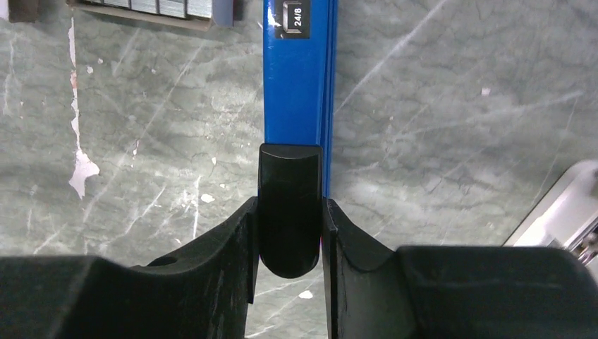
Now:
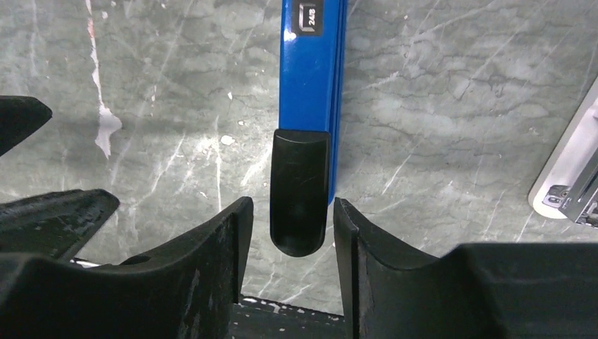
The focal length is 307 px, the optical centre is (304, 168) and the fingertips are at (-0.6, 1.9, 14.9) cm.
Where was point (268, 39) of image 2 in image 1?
[257, 117]
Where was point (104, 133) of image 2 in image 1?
[79, 175]
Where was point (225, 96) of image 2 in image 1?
[208, 160]
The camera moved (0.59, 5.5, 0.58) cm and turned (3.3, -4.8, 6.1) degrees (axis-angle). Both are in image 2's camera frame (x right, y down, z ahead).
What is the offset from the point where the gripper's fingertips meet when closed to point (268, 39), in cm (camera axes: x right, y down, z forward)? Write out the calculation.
In image 1: (257, 117)
Lens distortion: small
Corrected for the turn = (257, 117) rotated by (-3.3, 4.8, -6.1) degrees = (279, 139)
Parallax in y = 139 - 39 = 100 px
Pixels from centre = 139 - 168 = -29 px
Depth = (focal length × move down - pixels from centre × move ahead) / parallax = (307 × 5.5 - (-29) × 0.58) / 100 = (1688.5 - (-16.82)) / 100 = 1705.32 / 100 = 17.1 cm
Right of the camera = (x - centre x) × depth / focal length = (268 - 304) × 17.1 / 307 = -2.0 cm
Down from the camera = (y - centre y) × depth / focal length = (39 - 168) × 17.1 / 307 = -7.2 cm
Offset = (right, down, depth) - fingertips = (-2.0, -7.2, 17.1) - (-0.6, 1.9, 14.9) = (-1.4, -9.1, 2.2) cm
Between the fingers? no
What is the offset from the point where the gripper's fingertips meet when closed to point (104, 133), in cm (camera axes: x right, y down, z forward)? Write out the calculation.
In image 1: (79, 175)
Lens distortion: small
Corrected for the turn = (79, 175) rotated by (-3.3, 4.8, -6.1) degrees = (118, 213)
Parallax in y = 213 - 133 = 80 px
Pixels from centre = 213 - 168 = 45 px
Depth = (focal length × move down - pixels from centre × move ahead) / parallax = (307 × 5.5 - 45 × 0.58) / 80 = (1688.5 - 26.1) / 80 = 1662.4 / 80 = 20.8 cm
Right of the camera ≈ -13.7 cm
Down from the camera ≈ -2.4 cm
Offset = (right, down, depth) - fingertips = (-13.7, -2.4, 20.8) - (-0.6, 1.9, 14.9) = (-13.1, -4.3, 5.9) cm
Between the fingers? no
